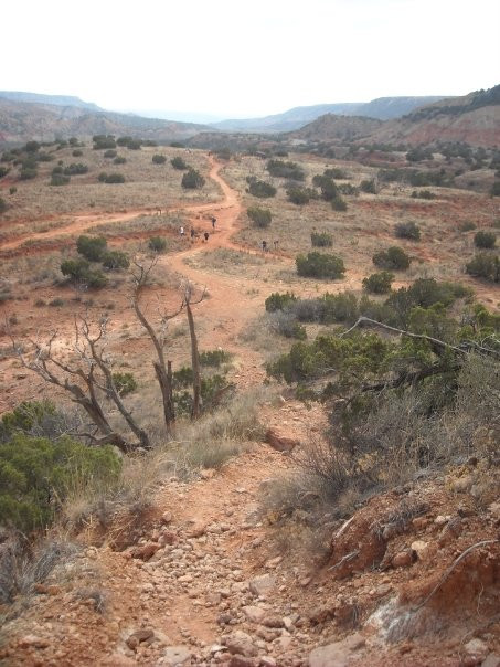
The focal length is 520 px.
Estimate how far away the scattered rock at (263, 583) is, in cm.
364.8
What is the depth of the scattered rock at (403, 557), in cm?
300.0
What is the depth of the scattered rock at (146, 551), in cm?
412.9
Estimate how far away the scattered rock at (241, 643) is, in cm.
301.2
